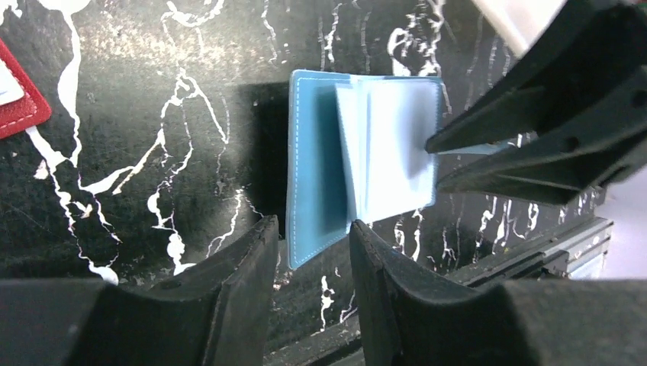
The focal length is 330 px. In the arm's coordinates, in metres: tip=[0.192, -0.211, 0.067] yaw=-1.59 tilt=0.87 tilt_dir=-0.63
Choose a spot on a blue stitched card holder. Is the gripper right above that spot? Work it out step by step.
Blue stitched card holder: pixel (365, 118)
Going straight down, the gripper lands at: (260, 200)
Offset right in the picture: about 0.066 m
Offset up in the picture: about 0.047 m
Picture right, in the arm's axes = (cos(yaw), sin(yaw)) = (cos(-1.59), sin(-1.59)) = (-0.019, -1.000)
Picture up, in the arm's axes = (-sin(yaw), cos(yaw)) = (1.000, -0.019)
Move = offset right * picture right + offset up * picture up = 0.066 * (-0.019, -1.000) + 0.047 * (1.000, -0.019) = (0.046, -0.067) m
New position = tip + move = (0.192, -0.211) + (0.046, -0.067) = (0.238, -0.278) m
Distance to move = sqrt(0.046^2 + (-0.067)^2) = 0.081 m
Lined up (within 0.02 m)? 0.081 >= 0.02, so no
